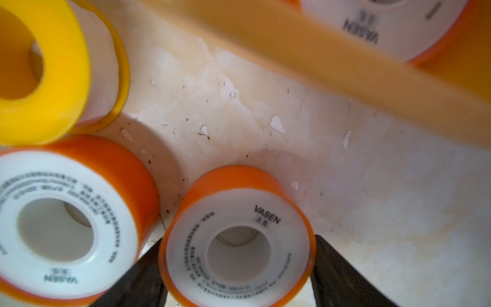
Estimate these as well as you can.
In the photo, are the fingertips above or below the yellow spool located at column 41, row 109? below
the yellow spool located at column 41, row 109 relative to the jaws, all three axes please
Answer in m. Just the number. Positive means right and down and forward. (-0.074, -0.072, -0.001)
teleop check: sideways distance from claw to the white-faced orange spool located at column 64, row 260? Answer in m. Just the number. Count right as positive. -0.081
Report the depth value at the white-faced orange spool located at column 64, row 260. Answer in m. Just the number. 0.078
